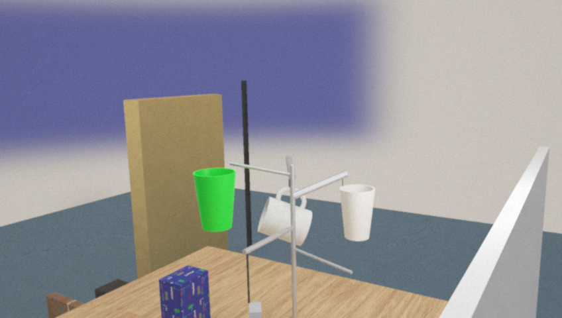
viewer distance to the cup at x=215, y=197:
3 ft.
sensor-to-mug at x=281, y=218 distance:
3 ft.
less depth (the point at x=425, y=306 vs the point at x=203, y=114):
The point at x=425, y=306.
